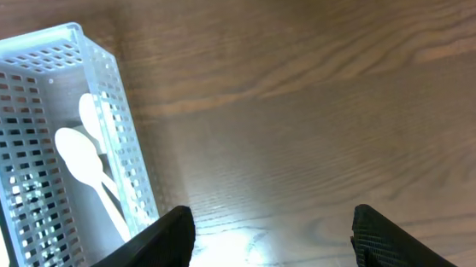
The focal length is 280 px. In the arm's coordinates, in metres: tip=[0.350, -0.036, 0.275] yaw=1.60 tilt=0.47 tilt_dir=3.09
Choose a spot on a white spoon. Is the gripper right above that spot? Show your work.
White spoon: at (76, 148)
Spot straight below the gripper: (260, 159)
Error right in the picture ≈ -0.237 m
Error up in the picture ≈ 0.015 m
Picture right, in the arm's axes = (cos(yaw), sin(yaw)) = (cos(1.60), sin(1.60)) = (-0.029, 1.000)
Picture up, in the arm's axes = (-sin(yaw), cos(yaw)) = (-1.000, -0.029)
Move = error right · picture right + error up · picture up = -0.237 · (-0.029, 1.000) + 0.015 · (-1.000, -0.029) = (-0.008, -0.237) m
New position = tip + move = (0.350, -0.036) + (-0.008, -0.237) = (0.342, -0.273) m
Length of the move = √((-0.008)² + (-0.237)²) = 0.237 m
Lined up (within 0.02 m)? 0.237 ≥ 0.02, so no
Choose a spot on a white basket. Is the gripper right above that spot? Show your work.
White basket: at (55, 66)
Spot straight below the gripper: (260, 159)
Error right in the picture ≈ -0.268 m
Error up in the picture ≈ 0.121 m
Picture right, in the arm's axes = (cos(yaw), sin(yaw)) = (cos(1.60), sin(1.60)) = (-0.029, 1.000)
Picture up, in the arm's axes = (-sin(yaw), cos(yaw)) = (-1.000, -0.029)
Move = error right · picture right + error up · picture up = -0.268 · (-0.029, 1.000) + 0.121 · (-1.000, -0.029) = (-0.113, -0.272) m
New position = tip + move = (0.350, -0.036) + (-0.113, -0.272) = (0.237, -0.308) m
Length of the move = √((-0.113)² + (-0.272)²) = 0.295 m
Lined up (within 0.02 m)? 0.295 ≥ 0.02, so no
